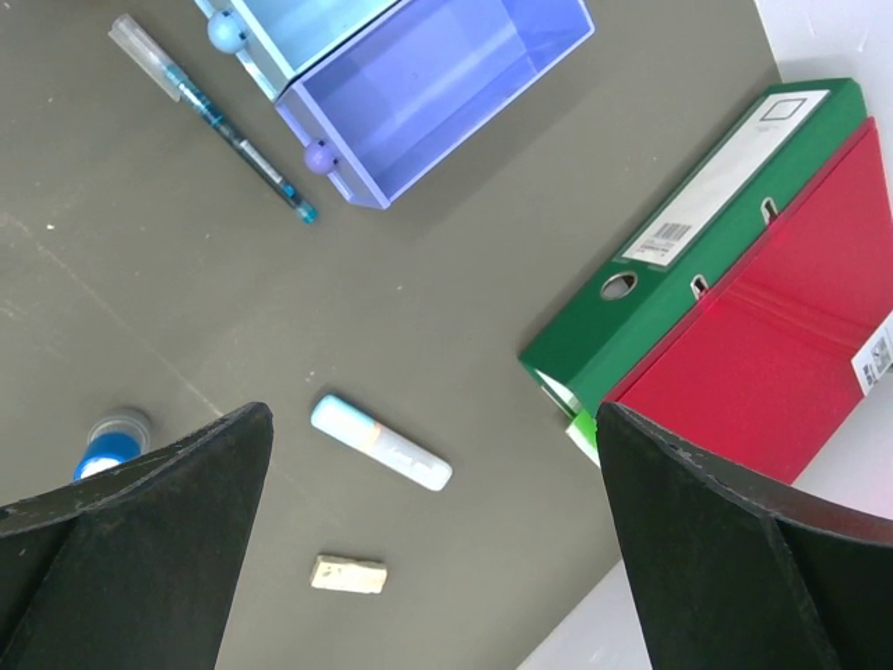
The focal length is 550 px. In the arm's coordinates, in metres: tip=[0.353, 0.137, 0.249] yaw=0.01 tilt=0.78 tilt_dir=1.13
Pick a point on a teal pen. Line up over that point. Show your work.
Teal pen: at (129, 35)
Where the gripper would land: (295, 307)
Error right in the image ~ -0.083 m
Error up in the image ~ 0.151 m
Image right, in the arm's axes = (cos(yaw), sin(yaw)) = (cos(0.01), sin(0.01)) = (1.000, 0.010)
Image up, in the arm's axes = (-sin(yaw), cos(yaw)) = (-0.010, 1.000)
Move = error right * image right + error up * image up = -0.083 * (1.000, 0.010) + 0.151 * (-0.010, 1.000) = (-0.085, 0.150) m
Goal = tip + move = (0.353, 0.137) + (-0.085, 0.150) = (0.268, 0.287) m
Length of the move = sqrt((-0.085)**2 + 0.150**2) = 0.172 m
Lined up before the move (within 0.02 m)? 0.172 >= 0.02, so no
